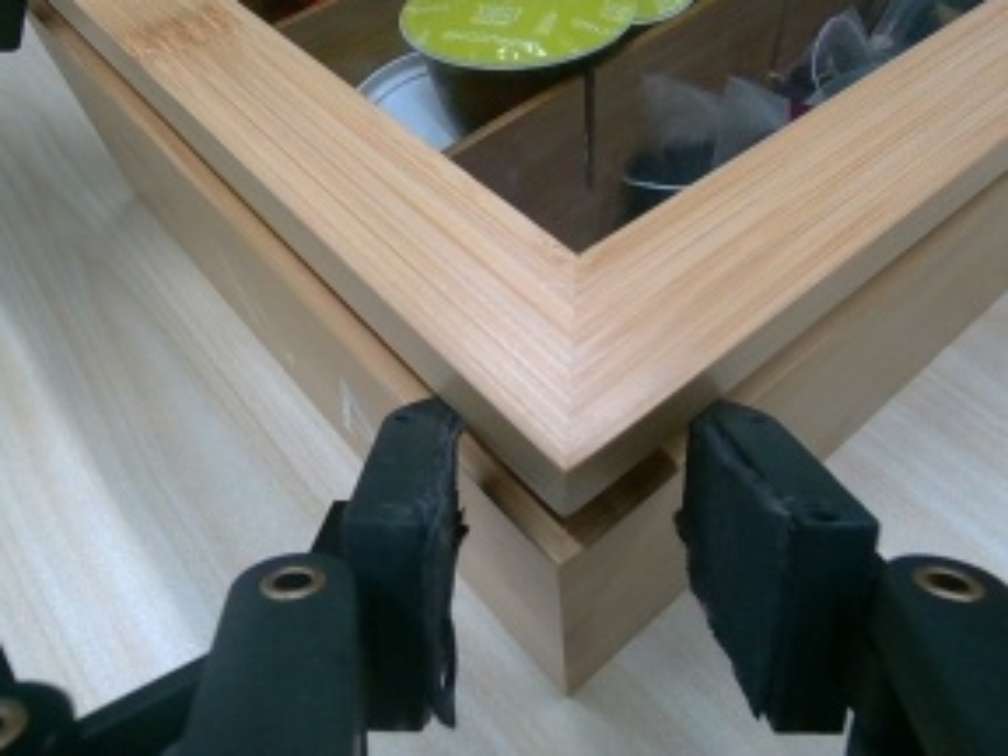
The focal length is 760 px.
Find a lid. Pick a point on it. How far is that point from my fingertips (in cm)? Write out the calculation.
Where the fingertips would meet: at (566, 449), depth ≈ 11.2 cm
Lid: at (488, 29), depth ≈ 16.4 cm
Forward = object depth − fingertip depth = 16.4 − 11.2 = 5.2 cm
Right of the fingertips ≈ -1.3 cm
Down from the fingertips ≈ -8.8 cm
Total distance = √(forward² + right² + down²) = √(5.2² + (-1.3)² + (-8.8)²) = 10.3 cm
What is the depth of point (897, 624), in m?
0.064
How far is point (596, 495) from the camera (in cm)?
8.9
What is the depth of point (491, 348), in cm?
9.0
